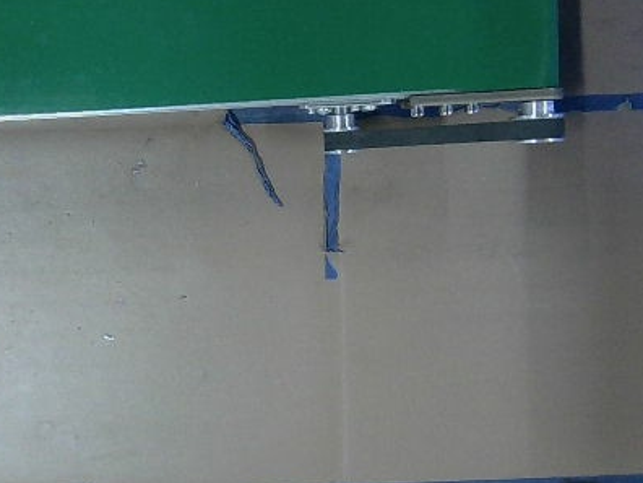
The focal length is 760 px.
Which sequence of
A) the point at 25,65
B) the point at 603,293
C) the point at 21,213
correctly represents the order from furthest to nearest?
1. the point at 603,293
2. the point at 21,213
3. the point at 25,65

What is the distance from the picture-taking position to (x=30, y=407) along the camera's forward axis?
1.528ft

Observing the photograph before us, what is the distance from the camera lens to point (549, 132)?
1.298ft

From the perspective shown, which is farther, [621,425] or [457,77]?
[621,425]

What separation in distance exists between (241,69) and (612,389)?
30.7 centimetres

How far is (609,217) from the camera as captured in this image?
477 millimetres

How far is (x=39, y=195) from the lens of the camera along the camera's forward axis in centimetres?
45.1

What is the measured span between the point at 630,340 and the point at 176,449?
0.293m

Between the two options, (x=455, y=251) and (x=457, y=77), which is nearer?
(x=457, y=77)

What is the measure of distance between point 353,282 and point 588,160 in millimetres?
161

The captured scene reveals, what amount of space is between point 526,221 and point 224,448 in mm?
235

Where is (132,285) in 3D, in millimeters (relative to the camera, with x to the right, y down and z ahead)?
(-117, 27, 461)

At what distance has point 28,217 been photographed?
0.452 m

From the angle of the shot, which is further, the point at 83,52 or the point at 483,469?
the point at 483,469

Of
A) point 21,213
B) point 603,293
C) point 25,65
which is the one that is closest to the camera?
point 25,65

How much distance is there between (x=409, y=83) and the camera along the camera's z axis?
38.8 centimetres

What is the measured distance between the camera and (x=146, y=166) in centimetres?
45.3

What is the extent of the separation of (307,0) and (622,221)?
241mm

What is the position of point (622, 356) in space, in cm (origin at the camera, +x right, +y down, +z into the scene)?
(18.8, 7.2, 48.8)

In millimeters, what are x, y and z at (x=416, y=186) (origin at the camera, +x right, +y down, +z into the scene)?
(58, -34, 466)

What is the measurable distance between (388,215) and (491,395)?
0.132 m

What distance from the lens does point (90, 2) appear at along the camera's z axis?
37.3 centimetres

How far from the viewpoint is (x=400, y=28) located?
38.6 centimetres
